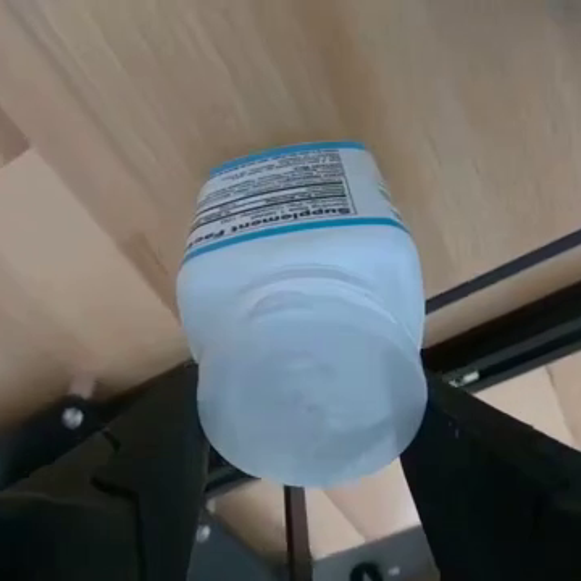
| grip width for the white medicine bottle | 4.7 cm |
| the white medicine bottle distance from viewpoint | 8.2 cm |
